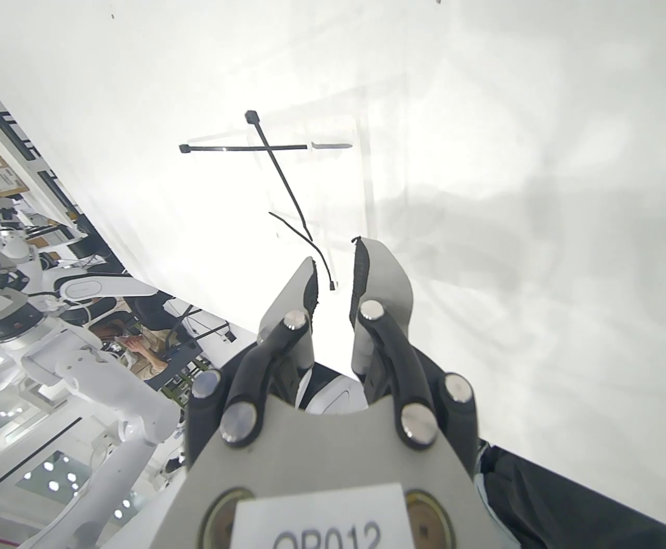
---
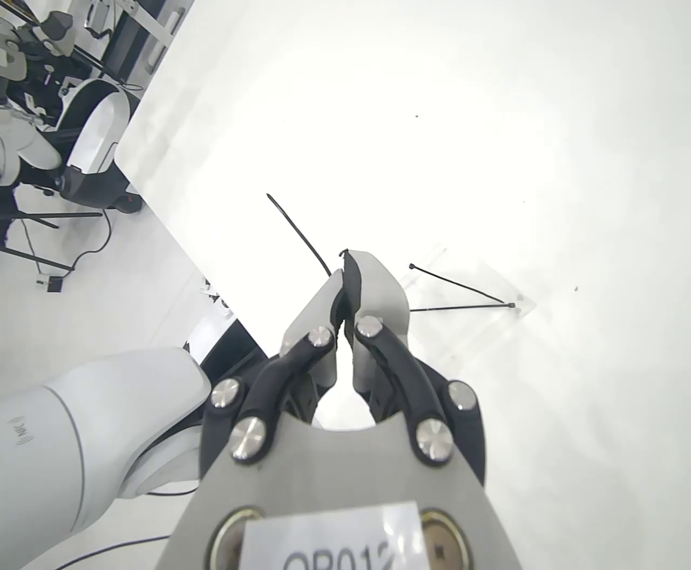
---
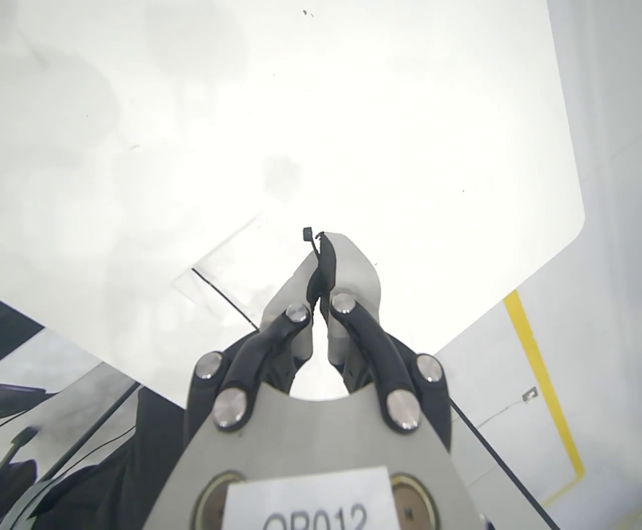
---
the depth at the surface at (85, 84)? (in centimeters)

16.9 cm

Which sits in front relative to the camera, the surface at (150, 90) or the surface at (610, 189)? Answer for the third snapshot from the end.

The surface at (610, 189)

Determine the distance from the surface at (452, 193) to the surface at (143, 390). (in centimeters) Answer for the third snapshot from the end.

82.7 cm

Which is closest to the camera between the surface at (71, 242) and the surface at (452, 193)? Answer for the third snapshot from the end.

The surface at (452, 193)

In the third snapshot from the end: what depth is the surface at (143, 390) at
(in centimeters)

60.2 cm

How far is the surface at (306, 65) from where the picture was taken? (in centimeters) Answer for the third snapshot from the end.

12.3 cm

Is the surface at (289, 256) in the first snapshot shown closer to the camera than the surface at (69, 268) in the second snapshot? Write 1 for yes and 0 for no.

1

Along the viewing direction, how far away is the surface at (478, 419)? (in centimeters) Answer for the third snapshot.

157.3 cm

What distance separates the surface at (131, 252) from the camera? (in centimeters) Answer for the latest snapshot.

20.7 cm

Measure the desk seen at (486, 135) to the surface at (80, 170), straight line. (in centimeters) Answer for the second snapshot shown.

215.9 cm

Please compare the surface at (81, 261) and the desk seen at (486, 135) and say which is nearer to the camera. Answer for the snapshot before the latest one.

The desk seen at (486, 135)

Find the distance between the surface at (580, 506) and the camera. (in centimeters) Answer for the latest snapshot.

237.3 cm

